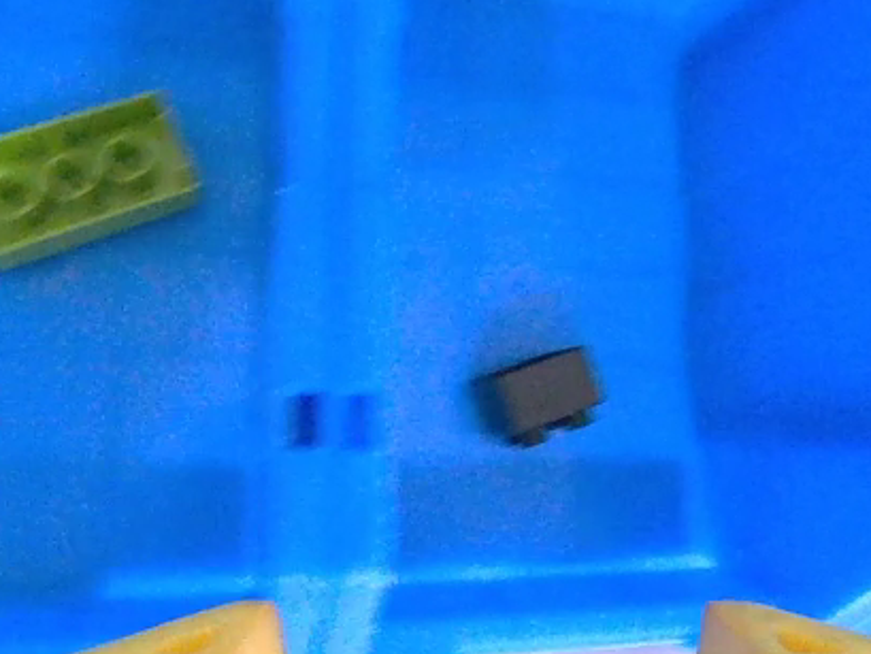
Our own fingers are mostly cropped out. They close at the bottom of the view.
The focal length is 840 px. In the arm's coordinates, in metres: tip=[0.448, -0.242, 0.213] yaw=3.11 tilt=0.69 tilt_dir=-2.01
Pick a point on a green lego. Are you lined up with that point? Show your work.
Green lego: pixel (50, 188)
Spot straight below the gripper: (371, 575)
Offset right in the image ≈ -0.078 m
Offset up in the image ≈ 0.100 m
Image right, in the arm's axes = (cos(yaw), sin(yaw)) = (cos(3.11), sin(3.11)) = (-1.000, 0.032)
Image up, in the arm's axes = (-sin(yaw), cos(yaw)) = (-0.032, -1.000)
Move = offset right × image right + offset up × image up = -0.078 × (-1.000, 0.032) + 0.100 × (-0.032, -1.000) = (0.075, -0.102) m
Target = tip + move = (0.448, -0.242) + (0.075, -0.102) = (0.523, -0.344) m
Distance to move = √(0.075² + (-0.102)²) = 0.127 m
Lined up (within 0.02 m)? 0.127 ≥ 0.02, so no
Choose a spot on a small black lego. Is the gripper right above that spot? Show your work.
Small black lego: pixel (546, 393)
Spot straight below the gripper: (371, 575)
Offset right in the image ≈ 0.069 m
Offset up in the image ≈ 0.044 m
Image right, in the arm's axes = (cos(yaw), sin(yaw)) = (cos(3.11), sin(3.11)) = (-1.000, 0.032)
Image up, in the arm's axes = (-sin(yaw), cos(yaw)) = (-0.032, -1.000)
Move = offset right × image right + offset up × image up = 0.069 × (-1.000, 0.032) + 0.044 × (-0.032, -1.000) = (-0.070, -0.042) m
Target = tip + move = (0.448, -0.242) + (-0.070, -0.042) = (0.378, -0.284) m
Distance to move = √((-0.070)² + (-0.042)²) = 0.082 m
Lined up (within 0.02 m)? 0.082 ≥ 0.02, so no
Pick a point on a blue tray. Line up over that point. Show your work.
Blue tray: pixel (527, 88)
Spot straight below the gripper: (371, 575)
Offset right in the image ≈ 0.072 m
Offset up in the image ≈ 0.155 m
Image right, in the arm's axes = (cos(yaw), sin(yaw)) = (cos(3.11), sin(3.11)) = (-1.000, 0.032)
Image up, in the arm's axes = (-sin(yaw), cos(yaw)) = (-0.032, -1.000)
Move = offset right × image right + offset up × image up = 0.072 × (-1.000, 0.032) + 0.155 × (-0.032, -1.000) = (-0.077, -0.153) m
Target = tip + move = (0.448, -0.242) + (-0.077, -0.153) = (0.371, -0.395) m
Distance to move = √((-0.077)² + (-0.153)²) = 0.171 m
Lined up before the move (within 0.02 m)? 0.171 ≥ 0.02, so no
